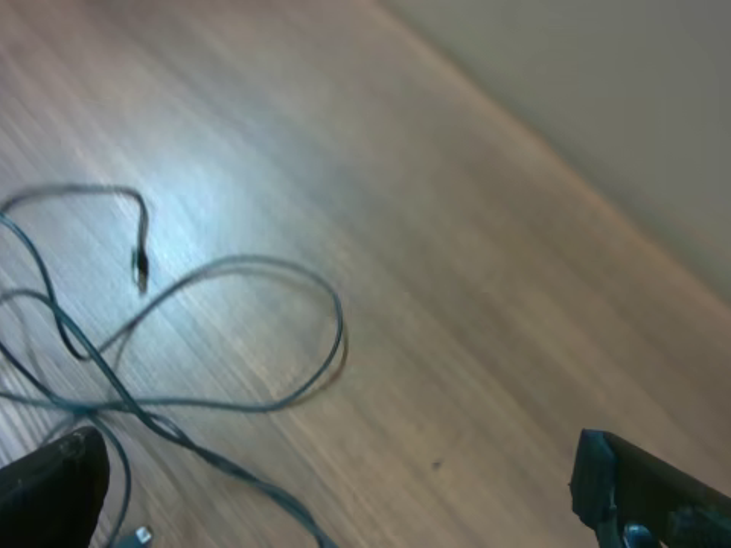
Using depth, how far is the pale wall at (658,122) from pixel (131,448)? No need to be exact. 495 millimetres
Find the depth of the pale wall at (658,122). No need to be exact. 434 millimetres
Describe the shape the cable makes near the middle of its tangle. Loose, rounded loops
What is the distance between the camera and pixel (475,314)? No need to be exact. 423 millimetres
Looking at this photo, would you say pixel (168,41) is nearer to the camera than pixel (489,318)? True or false? false
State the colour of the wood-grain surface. The wood-grain surface is brown.
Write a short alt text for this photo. A tangled dark cable lies on a wood-grain surface between two dark gripper fingers.
